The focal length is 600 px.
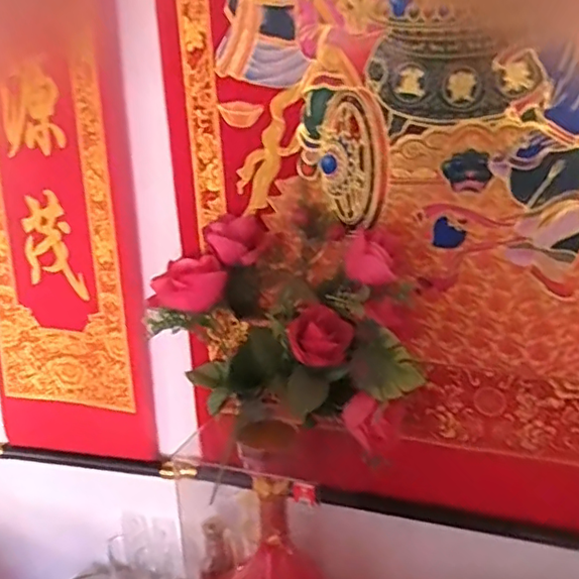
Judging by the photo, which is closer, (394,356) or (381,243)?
(394,356)

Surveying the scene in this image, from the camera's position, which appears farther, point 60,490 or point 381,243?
point 60,490

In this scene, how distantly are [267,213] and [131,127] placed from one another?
0.17m

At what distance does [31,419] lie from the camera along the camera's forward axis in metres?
0.82

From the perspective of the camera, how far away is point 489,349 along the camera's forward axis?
0.59m

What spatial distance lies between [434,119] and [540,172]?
105mm

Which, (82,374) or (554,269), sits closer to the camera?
(554,269)

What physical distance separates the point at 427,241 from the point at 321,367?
15.9 centimetres

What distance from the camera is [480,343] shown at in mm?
594

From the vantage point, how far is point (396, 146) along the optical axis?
564mm

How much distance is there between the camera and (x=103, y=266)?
700 millimetres

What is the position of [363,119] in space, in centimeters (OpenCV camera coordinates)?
(6.9, -15.9, 56.5)

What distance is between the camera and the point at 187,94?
0.60 metres

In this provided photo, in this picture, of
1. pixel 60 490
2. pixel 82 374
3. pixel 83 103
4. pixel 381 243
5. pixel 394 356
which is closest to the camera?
pixel 394 356

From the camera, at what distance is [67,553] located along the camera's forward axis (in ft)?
3.64

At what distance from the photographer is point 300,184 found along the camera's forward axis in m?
0.61

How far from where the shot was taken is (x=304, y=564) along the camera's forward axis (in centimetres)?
62.4

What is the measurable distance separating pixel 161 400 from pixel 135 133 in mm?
320

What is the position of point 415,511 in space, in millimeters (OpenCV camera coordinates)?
(137, 243, 659)

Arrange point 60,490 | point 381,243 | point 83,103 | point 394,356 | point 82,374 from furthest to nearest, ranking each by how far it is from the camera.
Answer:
point 60,490 > point 82,374 > point 83,103 > point 381,243 > point 394,356

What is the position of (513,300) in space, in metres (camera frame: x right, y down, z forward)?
(0.212, 0.010, 0.570)

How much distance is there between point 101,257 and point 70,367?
17.0cm

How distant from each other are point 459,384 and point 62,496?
0.81 meters
